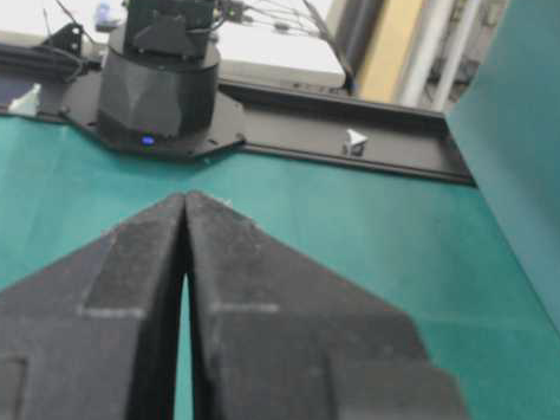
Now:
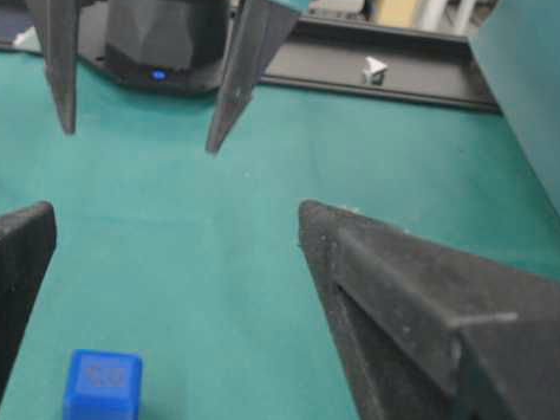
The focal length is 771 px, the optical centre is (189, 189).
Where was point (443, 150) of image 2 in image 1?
[420, 219]
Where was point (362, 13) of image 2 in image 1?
[344, 88]
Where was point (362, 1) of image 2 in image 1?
[343, 77]
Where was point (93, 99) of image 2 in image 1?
[85, 164]
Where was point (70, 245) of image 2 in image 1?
hidden
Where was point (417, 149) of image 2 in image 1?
[395, 218]
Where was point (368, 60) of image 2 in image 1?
[348, 133]
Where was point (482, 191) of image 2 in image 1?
[457, 259]
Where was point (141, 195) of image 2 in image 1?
hidden
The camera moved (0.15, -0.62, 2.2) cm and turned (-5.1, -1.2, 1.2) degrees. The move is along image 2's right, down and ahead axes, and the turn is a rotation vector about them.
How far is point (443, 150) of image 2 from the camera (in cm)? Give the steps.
In image 1: (420, 219)
Lens distortion: small
Without the rotation = (420, 219) rotated by (5.1, 1.2, -1.2) degrees = (438, 145)
Shift in x = 438 − 443 = -5 px, too small to triangulate
Depth by eye ≈ 71.7 cm
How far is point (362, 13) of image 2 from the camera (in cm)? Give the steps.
In image 1: (344, 88)
Lens distortion: small
Without the rotation = (344, 88) rotated by (5.1, 1.2, -1.2) degrees = (361, 13)
Shift in x = 361 − 362 = -1 px, too small to triangulate
Depth by eye ≈ 111.0 cm
